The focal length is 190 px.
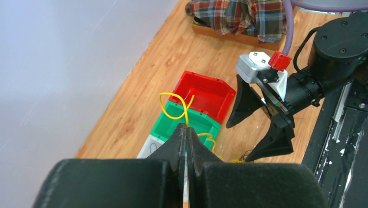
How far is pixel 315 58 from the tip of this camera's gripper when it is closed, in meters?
0.20

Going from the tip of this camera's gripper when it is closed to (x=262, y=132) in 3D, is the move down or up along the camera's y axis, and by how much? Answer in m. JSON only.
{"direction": "down", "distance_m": 0.062}

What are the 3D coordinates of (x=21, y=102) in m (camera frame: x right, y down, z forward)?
(-0.467, -0.011, 0.520)

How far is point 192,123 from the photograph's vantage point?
0.63m

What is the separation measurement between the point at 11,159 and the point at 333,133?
92.4cm

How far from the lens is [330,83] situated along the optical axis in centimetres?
26.6

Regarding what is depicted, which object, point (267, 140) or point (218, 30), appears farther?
point (218, 30)

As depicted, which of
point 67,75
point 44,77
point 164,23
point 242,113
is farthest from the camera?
point 164,23

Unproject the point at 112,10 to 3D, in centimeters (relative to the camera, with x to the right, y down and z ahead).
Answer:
(-26.1, -33.7, 65.2)

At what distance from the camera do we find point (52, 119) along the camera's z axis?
609 mm

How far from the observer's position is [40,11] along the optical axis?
48.8 cm

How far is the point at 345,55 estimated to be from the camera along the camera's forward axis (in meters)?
0.21

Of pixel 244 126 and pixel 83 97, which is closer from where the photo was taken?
pixel 244 126

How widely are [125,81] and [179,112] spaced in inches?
12.81

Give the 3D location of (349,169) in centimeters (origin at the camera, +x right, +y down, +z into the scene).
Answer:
(40.1, 15.8, 46.0)

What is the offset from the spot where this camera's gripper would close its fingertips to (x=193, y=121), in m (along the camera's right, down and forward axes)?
(0.022, 0.034, 0.484)

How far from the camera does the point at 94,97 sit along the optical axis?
71.0 cm

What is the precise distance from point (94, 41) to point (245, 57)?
0.57 metres

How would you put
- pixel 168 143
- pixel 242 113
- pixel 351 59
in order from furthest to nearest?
pixel 242 113
pixel 351 59
pixel 168 143

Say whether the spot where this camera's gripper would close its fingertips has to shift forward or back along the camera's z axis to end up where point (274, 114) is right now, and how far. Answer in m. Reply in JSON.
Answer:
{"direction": "forward", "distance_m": 0.102}

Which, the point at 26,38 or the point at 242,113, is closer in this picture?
the point at 242,113

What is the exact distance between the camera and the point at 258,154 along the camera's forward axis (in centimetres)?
30.8

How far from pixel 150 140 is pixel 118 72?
1.161 ft

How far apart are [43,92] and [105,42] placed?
25.8 centimetres

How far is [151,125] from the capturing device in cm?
67.9

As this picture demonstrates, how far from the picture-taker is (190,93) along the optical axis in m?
0.68

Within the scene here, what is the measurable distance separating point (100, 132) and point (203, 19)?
1.902 feet
